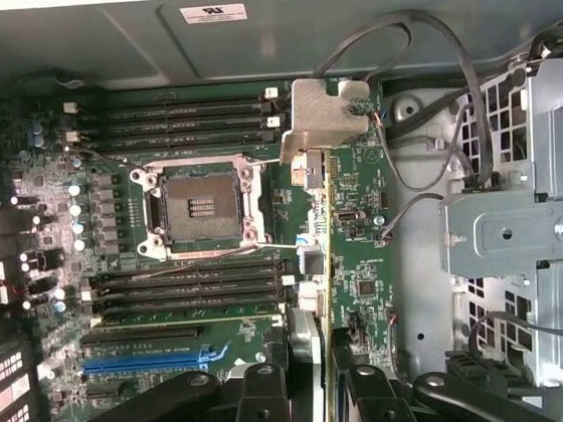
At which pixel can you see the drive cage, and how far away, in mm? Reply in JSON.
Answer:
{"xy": [510, 232], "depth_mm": 227}

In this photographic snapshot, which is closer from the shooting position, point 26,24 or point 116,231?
point 26,24

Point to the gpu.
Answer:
(327,325)

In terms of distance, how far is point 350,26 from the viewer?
0.22 meters

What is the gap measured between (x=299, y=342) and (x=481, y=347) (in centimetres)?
22.2

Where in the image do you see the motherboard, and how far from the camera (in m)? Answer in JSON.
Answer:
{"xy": [363, 267], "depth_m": 0.306}

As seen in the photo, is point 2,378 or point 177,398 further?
point 2,378

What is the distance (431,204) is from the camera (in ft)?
1.05

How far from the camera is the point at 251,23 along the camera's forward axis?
0.21m

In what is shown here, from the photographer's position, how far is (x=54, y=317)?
0.30 metres

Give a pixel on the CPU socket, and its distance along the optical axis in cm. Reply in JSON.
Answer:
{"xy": [198, 205], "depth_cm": 30.0}

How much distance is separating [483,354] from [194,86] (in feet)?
0.97

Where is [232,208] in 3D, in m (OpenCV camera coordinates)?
(-0.037, -0.002, 0.299)

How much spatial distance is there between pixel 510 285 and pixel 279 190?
0.563 feet

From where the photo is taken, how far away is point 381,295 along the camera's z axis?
30.7cm

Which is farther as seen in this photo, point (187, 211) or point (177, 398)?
point (187, 211)

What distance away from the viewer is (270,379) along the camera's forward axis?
102mm

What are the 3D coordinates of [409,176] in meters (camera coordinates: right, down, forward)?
(0.104, -0.028, 0.319)

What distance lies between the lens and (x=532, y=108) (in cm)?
22.6

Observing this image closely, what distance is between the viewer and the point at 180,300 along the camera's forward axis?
30.2 cm

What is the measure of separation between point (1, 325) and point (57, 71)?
0.19m
